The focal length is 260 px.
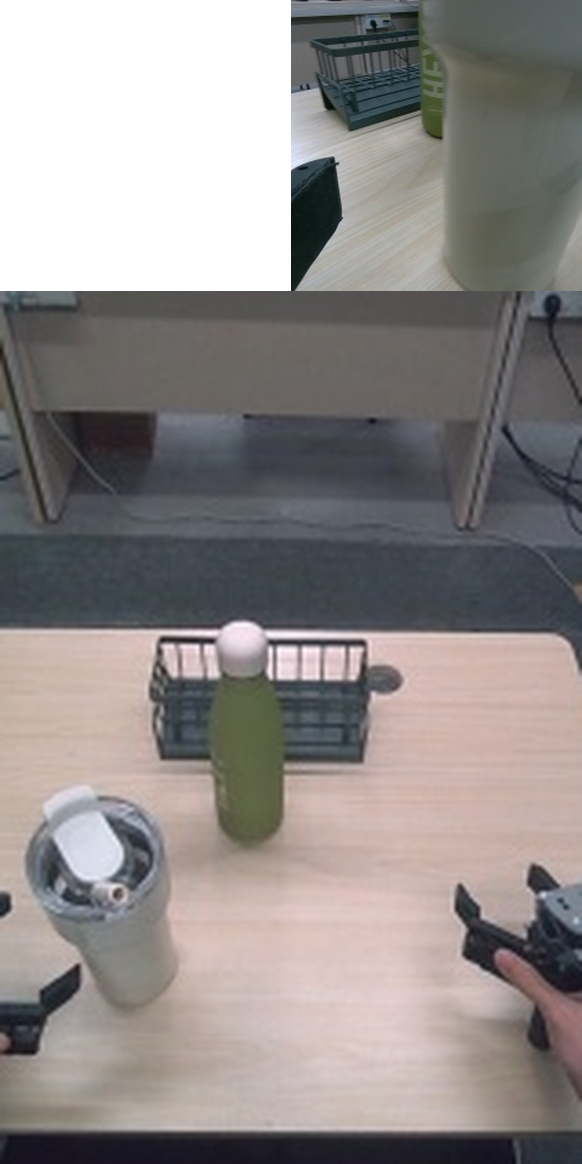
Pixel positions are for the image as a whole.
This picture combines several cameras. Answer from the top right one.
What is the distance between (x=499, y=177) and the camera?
4.20 inches

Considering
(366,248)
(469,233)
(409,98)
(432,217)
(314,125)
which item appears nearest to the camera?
(469,233)

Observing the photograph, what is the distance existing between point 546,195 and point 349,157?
234 mm

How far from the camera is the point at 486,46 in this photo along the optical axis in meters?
0.08

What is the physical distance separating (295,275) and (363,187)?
0.18 meters

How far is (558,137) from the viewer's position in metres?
0.09

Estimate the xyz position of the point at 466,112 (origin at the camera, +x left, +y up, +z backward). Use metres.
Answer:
(-0.012, 0.013, -0.104)

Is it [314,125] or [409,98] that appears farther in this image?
[409,98]

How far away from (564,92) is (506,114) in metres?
0.02

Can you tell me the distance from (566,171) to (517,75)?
4.6 centimetres

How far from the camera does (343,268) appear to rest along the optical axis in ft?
0.57

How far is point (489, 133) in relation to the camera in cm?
10.0

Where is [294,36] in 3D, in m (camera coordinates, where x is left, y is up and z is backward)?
(0.755, 0.577, -1.407)

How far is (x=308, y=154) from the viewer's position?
300 millimetres

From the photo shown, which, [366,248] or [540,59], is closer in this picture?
[540,59]

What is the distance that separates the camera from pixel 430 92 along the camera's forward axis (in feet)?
0.98

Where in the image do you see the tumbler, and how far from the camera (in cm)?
[517,151], 9.7 cm

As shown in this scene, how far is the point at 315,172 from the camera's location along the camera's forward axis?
3.07 inches
